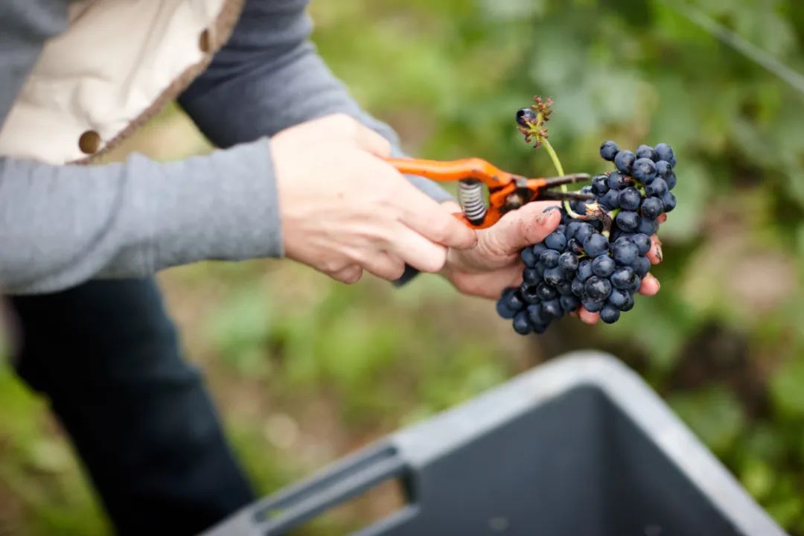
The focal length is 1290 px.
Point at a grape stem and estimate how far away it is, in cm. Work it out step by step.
Position in the image: (560, 174)
Edges: (546, 138), (575, 218)
Size in the image = √((575 - 546)² + (218 - 138)²) = 85 px
Actual size ≈ 5.6 cm
Depth = focal length × actual size / size in the image = 1290 × 5.6 / 85 = 85.0 cm
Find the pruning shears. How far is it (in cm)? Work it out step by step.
Position in the image: (494, 182)
Edges: (388, 161), (592, 199)
Size in the image = √((592 - 388)² + (199 - 161)²) = 208 px
Actual size ≈ 13.4 cm
Depth = focal length × actual size / size in the image = 1290 × 13.4 / 208 = 83.1 cm
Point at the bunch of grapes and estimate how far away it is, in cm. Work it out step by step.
Position in the image: (596, 244)
Edges: (524, 333), (672, 150)
Size in the image = √((672 - 524)² + (333 - 150)²) = 235 px
Actual size ≈ 15.0 cm
Depth = focal length × actual size / size in the image = 1290 × 15.0 / 235 = 82.3 cm
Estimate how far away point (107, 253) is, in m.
0.831
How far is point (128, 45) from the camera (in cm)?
92.7
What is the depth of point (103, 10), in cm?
91.4
